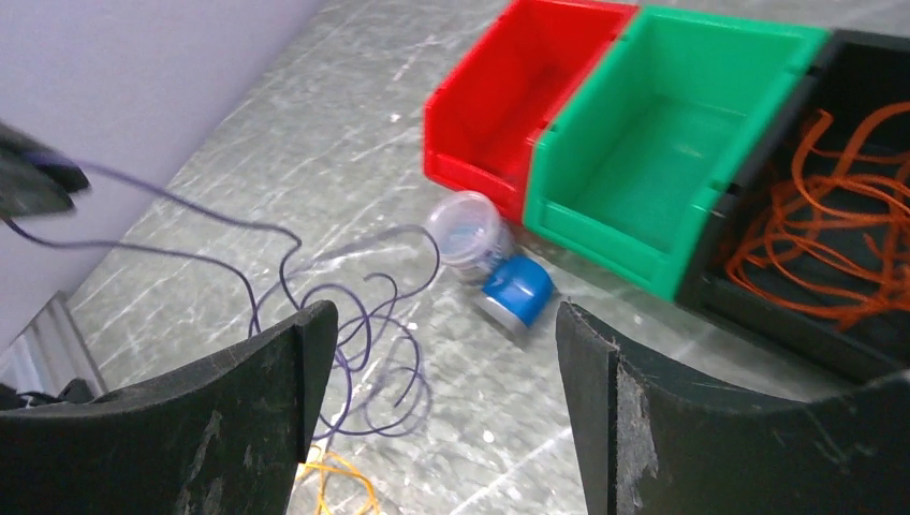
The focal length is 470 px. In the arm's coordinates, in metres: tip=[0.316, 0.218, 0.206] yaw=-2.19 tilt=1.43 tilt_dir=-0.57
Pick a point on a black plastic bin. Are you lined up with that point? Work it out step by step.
Black plastic bin: at (857, 79)
Spot straight below the gripper: (569, 430)
Offset right in the image ≈ 0.208 m
Offset up in the image ≈ 0.172 m
Image right, in the arm's axes = (cos(yaw), sin(yaw)) = (cos(-2.19), sin(-2.19)) = (-0.580, -0.814)
Image up, in the arm's axes = (-sin(yaw), cos(yaw)) = (0.814, -0.580)
Move = offset right * image right + offset up * image up = 0.208 * (-0.580, -0.814) + 0.172 * (0.814, -0.580) = (0.019, -0.269) m
New position = tip + move = (0.316, 0.218) + (0.019, -0.269) = (0.335, -0.051) m
Distance to move = sqrt(0.019^2 + (-0.269)^2) = 0.270 m
Lined up (within 0.02 m)? 0.270 >= 0.02, so no
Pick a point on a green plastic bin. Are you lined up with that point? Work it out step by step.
Green plastic bin: at (643, 149)
Spot straight below the gripper: (569, 430)
Offset right in the image ≈ 0.088 m
Offset up in the image ≈ 0.208 m
Image right, in the arm's axes = (cos(yaw), sin(yaw)) = (cos(-2.19), sin(-2.19)) = (-0.580, -0.814)
Image up, in the arm's axes = (-sin(yaw), cos(yaw)) = (0.814, -0.580)
Move = offset right * image right + offset up * image up = 0.088 * (-0.580, -0.814) + 0.208 * (0.814, -0.580) = (0.118, -0.192) m
New position = tip + move = (0.316, 0.218) + (0.118, -0.192) = (0.434, 0.026) m
Distance to move = sqrt(0.118^2 + (-0.192)^2) = 0.225 m
Lined up (within 0.02 m)? 0.225 >= 0.02, so no
